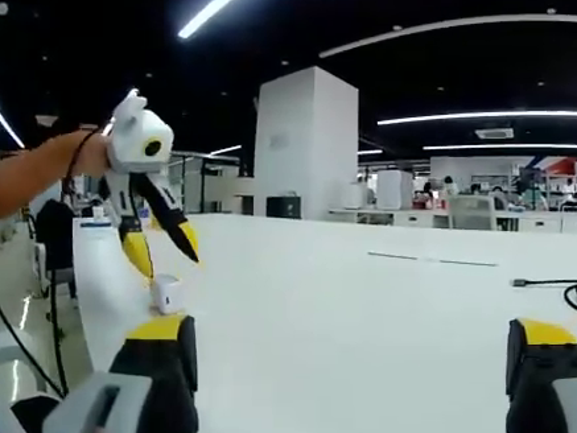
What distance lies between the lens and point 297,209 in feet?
10.852

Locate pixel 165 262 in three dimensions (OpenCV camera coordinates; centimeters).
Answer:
(-26.1, 9.5, 53.9)

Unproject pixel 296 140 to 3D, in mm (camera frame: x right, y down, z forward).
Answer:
(83, -963, 3466)

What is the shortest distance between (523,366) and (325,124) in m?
3.641

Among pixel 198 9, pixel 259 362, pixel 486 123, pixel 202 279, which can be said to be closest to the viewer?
pixel 259 362

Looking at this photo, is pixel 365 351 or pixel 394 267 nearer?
pixel 365 351

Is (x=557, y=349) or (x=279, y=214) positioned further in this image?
(x=279, y=214)

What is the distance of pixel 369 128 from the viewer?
4951 millimetres

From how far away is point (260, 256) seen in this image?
620 millimetres

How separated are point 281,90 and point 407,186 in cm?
219.9

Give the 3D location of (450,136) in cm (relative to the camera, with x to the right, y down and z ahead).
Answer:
(310.2, -156.6, 457.7)

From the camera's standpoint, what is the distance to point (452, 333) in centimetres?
21.9

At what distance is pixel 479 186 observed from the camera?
461.4 cm

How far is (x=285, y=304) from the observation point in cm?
34.1

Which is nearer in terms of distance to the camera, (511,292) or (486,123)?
(511,292)

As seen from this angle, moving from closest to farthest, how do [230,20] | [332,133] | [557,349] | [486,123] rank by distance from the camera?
[557,349] → [230,20] → [332,133] → [486,123]

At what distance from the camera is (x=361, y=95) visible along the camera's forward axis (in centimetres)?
434.0

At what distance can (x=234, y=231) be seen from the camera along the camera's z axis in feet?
3.466

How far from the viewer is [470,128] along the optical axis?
13.863 ft

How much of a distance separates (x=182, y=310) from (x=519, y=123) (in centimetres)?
596.4

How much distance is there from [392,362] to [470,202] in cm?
213.0

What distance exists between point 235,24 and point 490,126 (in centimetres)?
470.6

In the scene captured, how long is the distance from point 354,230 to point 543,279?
2.645ft
